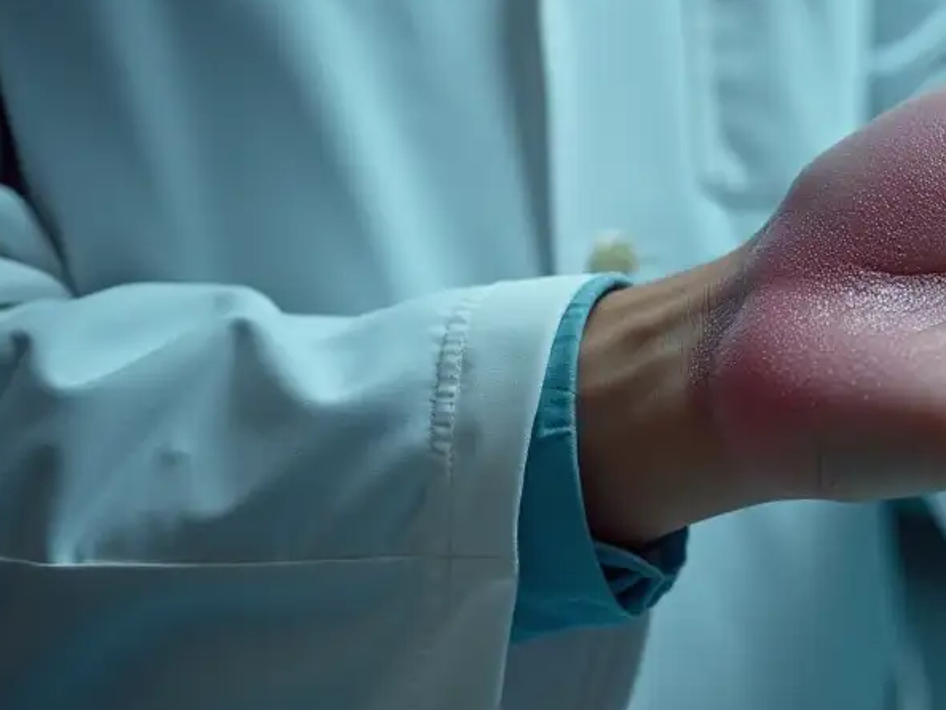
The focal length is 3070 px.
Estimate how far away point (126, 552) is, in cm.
97.5
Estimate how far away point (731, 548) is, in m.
1.121
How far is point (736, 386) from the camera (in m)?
0.939
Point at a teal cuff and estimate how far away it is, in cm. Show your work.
Position in the image: (559, 512)
Endpoints: (575, 295), (587, 626)
Span in the image = √((587 - 575)² + (626 - 295)²) = 331 px
True span ≈ 10.6 cm
Depth = focal length × true span / span in the image = 3070 × 10.6 / 331 = 98.3 cm
